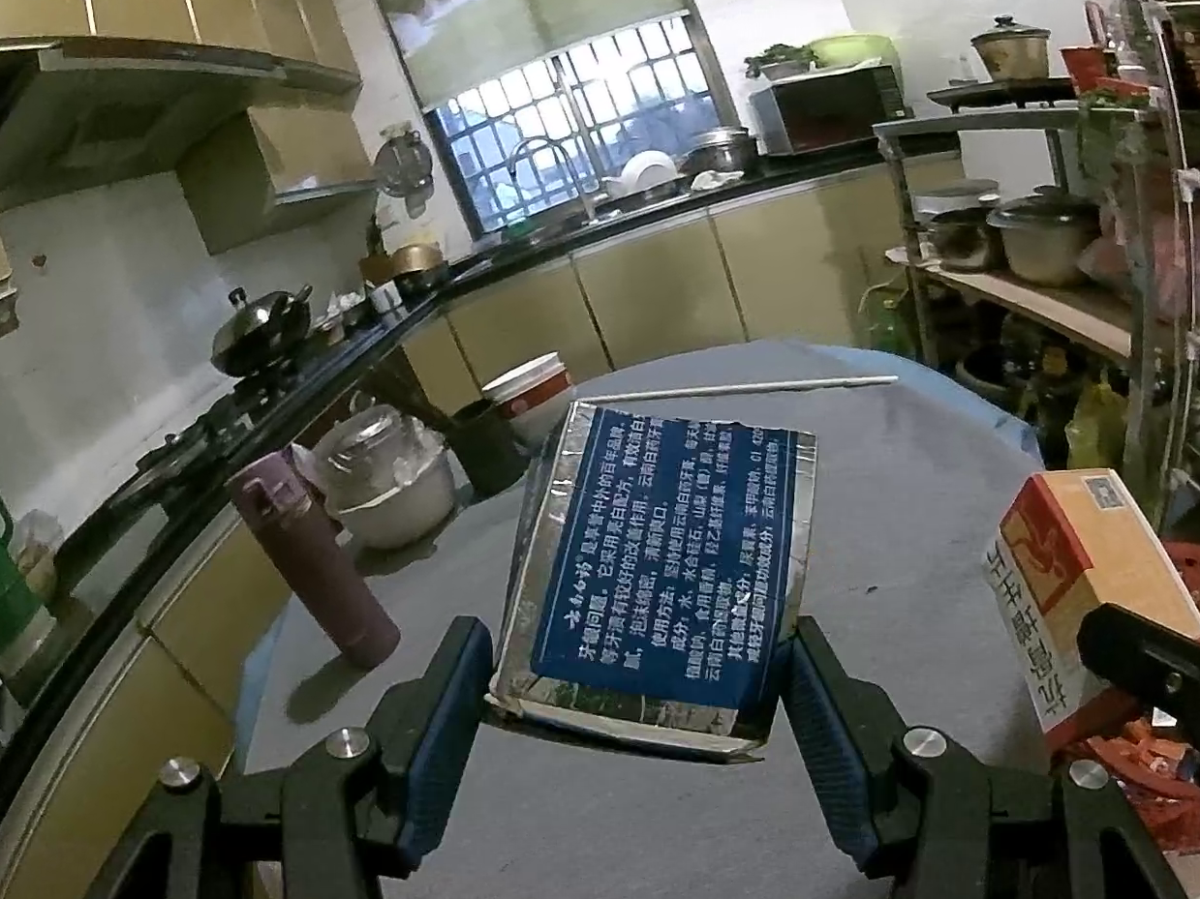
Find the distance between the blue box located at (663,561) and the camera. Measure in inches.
4 inches

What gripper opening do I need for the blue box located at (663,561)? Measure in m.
0.05 metres

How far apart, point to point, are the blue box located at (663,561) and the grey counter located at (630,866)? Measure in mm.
264 millimetres

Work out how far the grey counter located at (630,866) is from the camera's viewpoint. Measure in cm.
28 centimetres

